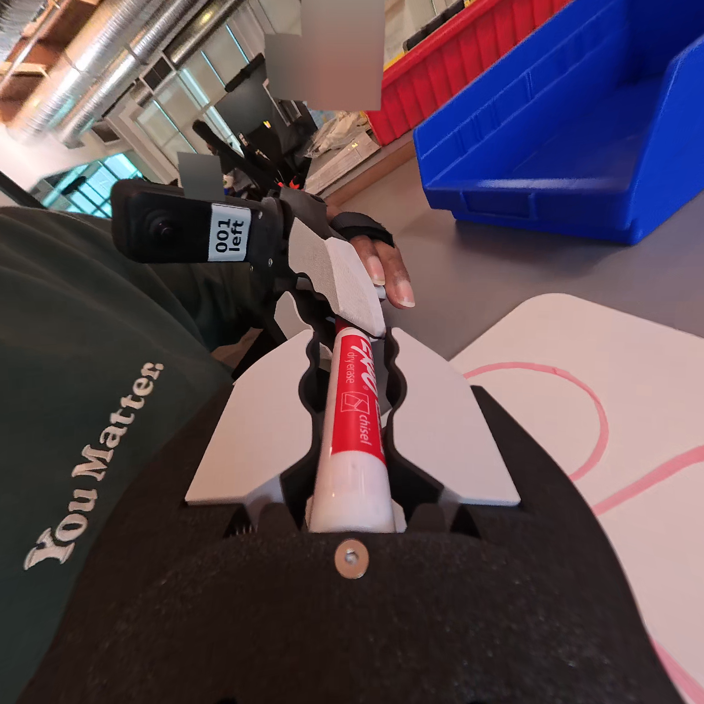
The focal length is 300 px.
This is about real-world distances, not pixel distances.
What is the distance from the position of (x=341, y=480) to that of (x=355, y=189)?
0.69 m

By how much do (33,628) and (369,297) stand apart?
0.702ft

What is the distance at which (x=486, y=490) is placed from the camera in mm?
64

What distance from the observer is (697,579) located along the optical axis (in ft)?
0.33

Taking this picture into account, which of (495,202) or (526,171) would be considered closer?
(495,202)

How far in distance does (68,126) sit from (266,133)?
3.59 m

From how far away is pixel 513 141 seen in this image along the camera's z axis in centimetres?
33.6

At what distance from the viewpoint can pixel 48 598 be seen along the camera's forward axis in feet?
0.46

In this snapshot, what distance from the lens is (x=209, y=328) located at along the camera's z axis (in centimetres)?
36.4

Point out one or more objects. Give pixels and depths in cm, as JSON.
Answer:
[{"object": "whiteboard", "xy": [571, 343], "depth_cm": 17.9}, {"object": "red-and-white dry-erase marker", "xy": [356, 426], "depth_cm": 7.7}, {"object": "red bin", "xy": [457, 72], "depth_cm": 58.0}]

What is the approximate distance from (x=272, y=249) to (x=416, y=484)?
16.8 cm

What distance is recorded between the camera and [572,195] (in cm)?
19.2

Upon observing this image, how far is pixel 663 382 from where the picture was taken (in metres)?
0.14

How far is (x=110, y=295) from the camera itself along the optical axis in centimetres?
25.3

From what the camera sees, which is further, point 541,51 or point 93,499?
point 541,51

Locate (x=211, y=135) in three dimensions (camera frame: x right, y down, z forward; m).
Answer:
(-0.511, -0.787, 1.074)

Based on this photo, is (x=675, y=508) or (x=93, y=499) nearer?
(x=675, y=508)

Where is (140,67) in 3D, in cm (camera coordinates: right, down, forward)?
(-316.1, -425.3, 441.7)
